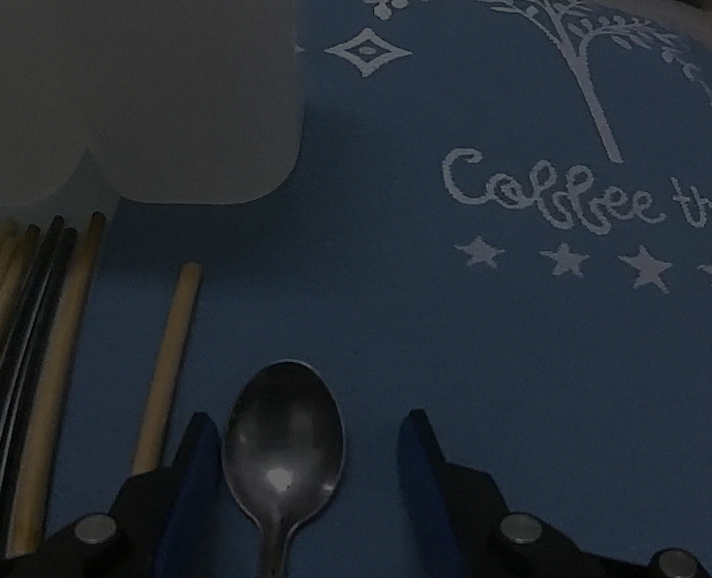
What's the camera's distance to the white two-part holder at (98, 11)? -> around 4 inches
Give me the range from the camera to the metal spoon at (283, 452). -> around 5 inches
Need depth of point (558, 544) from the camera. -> around 3 inches
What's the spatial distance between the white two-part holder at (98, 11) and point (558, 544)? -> around 5 inches
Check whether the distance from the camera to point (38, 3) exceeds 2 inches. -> yes
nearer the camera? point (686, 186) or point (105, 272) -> point (105, 272)
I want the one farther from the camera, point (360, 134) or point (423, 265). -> point (360, 134)
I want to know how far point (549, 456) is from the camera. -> around 5 inches
